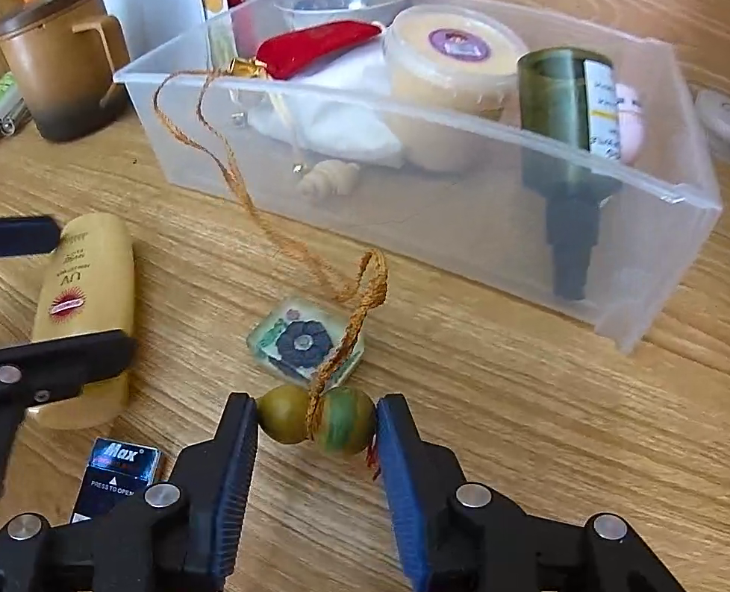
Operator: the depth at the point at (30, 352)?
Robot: 11.0 cm.
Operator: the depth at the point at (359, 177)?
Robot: 17.2 cm.
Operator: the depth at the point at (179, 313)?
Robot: 18.2 cm.
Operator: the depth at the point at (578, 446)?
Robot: 14.1 cm.
